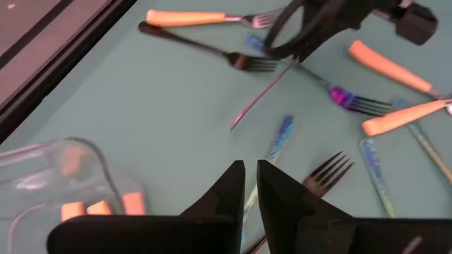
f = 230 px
how far do I still have to push forward to be even with the tub at pixel (x=42, y=176)
Answer in centimetres.

13.1 centimeters

The gripper needs to line up with the tub at pixel (x=42, y=176); what side-to-side move does that take? Answer in centimetres.

22.6 centimeters left

Would the jaws have to travel up or down in the wrist-cam image to be aimed directly at the tub at pixel (x=42, y=176)?

Down

